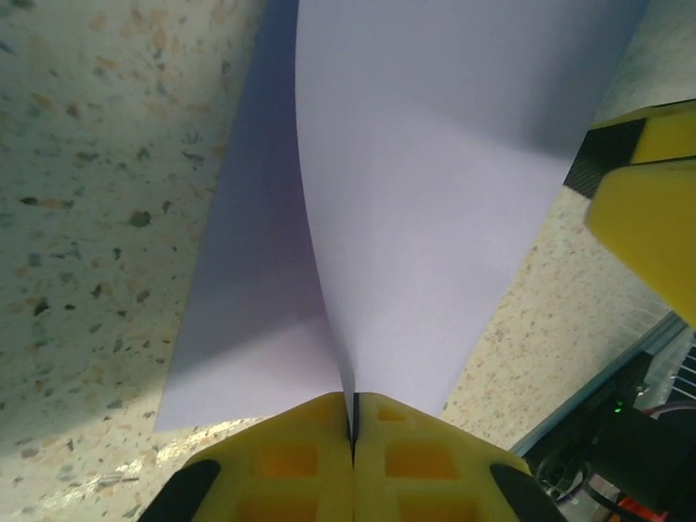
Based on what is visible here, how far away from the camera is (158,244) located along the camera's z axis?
84 millimetres

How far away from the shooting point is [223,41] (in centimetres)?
7.8

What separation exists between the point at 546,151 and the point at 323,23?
0.261ft

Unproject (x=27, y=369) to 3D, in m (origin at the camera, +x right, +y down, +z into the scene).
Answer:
(-0.059, 0.020, 0.078)

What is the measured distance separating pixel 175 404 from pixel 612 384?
0.378 meters

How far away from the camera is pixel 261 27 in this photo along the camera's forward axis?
0.081m

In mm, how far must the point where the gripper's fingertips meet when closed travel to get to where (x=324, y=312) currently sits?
30

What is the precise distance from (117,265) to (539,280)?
182 mm

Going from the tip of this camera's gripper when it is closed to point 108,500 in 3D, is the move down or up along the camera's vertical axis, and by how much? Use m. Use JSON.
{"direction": "down", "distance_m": 0.022}

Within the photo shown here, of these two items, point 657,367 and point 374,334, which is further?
point 657,367

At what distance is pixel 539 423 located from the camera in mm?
287

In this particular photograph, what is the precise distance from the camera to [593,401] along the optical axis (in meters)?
0.337

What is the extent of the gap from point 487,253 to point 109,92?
111 mm

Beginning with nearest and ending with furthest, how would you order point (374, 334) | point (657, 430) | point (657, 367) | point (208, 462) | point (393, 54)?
point (208, 462) → point (393, 54) → point (374, 334) → point (657, 430) → point (657, 367)

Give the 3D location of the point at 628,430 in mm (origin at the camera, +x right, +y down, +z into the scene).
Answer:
(217, 131, 324)

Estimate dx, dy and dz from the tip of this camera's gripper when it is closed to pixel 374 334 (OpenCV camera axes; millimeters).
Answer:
(7, -12, 33)

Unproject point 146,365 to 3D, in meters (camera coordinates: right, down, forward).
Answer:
(-0.044, 0.023, 0.092)

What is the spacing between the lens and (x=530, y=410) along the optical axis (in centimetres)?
26.3

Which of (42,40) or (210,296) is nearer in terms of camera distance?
(42,40)

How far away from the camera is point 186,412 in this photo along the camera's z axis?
0.339 ft

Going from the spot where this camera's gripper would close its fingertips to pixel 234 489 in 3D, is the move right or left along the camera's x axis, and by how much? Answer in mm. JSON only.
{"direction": "left", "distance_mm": 16}

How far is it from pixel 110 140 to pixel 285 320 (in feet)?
0.188

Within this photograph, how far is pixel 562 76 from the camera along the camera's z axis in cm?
12.0

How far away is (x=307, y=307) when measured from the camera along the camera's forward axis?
111 millimetres

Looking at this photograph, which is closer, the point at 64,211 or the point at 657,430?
the point at 64,211

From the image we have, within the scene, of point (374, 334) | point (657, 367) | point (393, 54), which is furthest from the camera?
point (657, 367)

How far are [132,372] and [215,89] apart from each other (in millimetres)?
62
